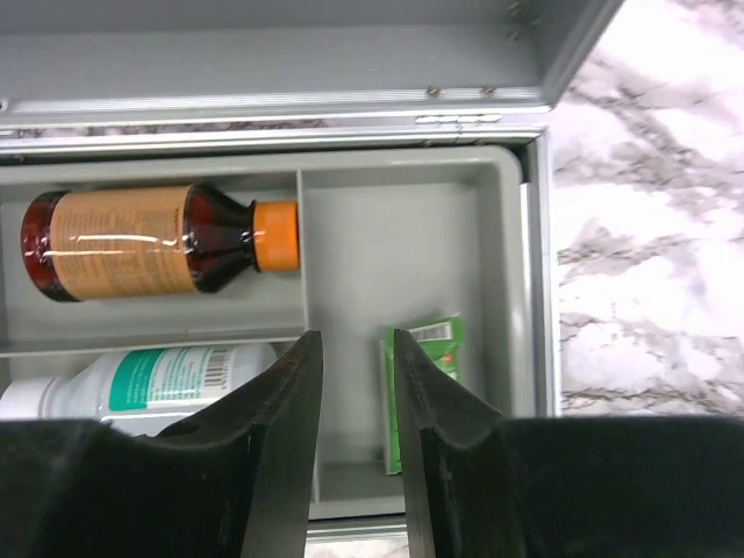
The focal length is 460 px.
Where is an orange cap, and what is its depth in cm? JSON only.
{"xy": [277, 236], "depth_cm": 17.3}
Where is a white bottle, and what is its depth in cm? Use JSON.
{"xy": [151, 379], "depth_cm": 16.6}
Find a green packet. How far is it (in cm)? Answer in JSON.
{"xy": [443, 350], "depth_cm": 19.2}
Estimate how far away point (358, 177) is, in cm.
18.8
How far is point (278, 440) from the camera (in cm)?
8.0
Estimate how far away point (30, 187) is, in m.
0.175
